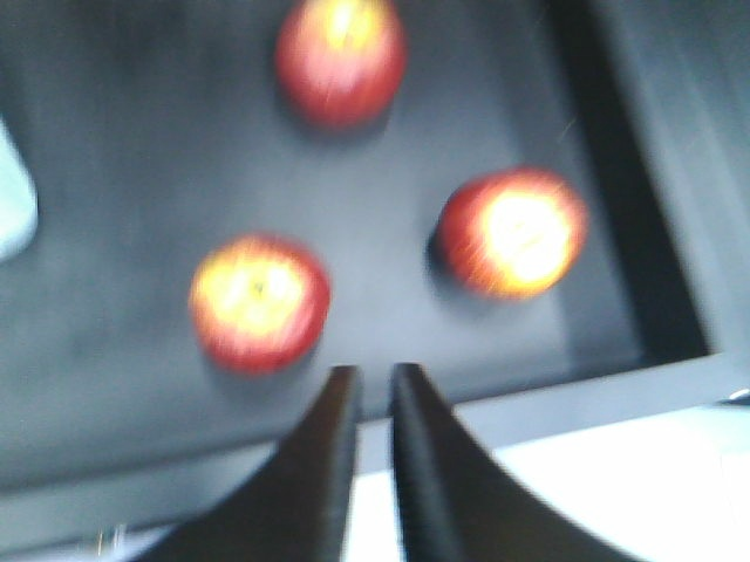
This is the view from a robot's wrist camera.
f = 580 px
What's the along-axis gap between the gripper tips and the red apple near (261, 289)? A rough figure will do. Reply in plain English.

151 millimeters forward.

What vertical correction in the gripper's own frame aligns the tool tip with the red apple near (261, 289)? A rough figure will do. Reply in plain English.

Shift 38 millimeters down.

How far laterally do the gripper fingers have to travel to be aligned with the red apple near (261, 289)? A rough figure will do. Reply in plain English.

From here, 52 millimeters to the left.

